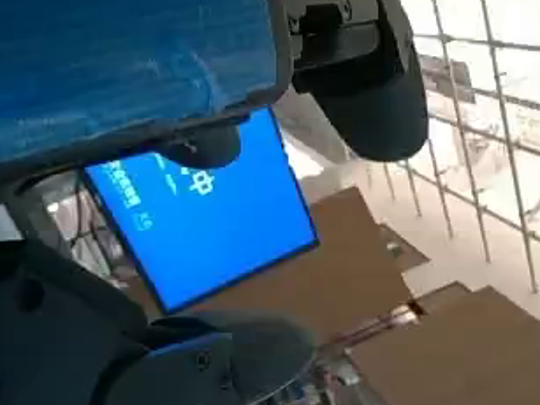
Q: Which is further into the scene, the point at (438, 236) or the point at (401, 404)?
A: the point at (438, 236)
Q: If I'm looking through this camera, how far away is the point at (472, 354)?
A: 3.13 meters
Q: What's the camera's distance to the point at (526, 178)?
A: 4.26 meters
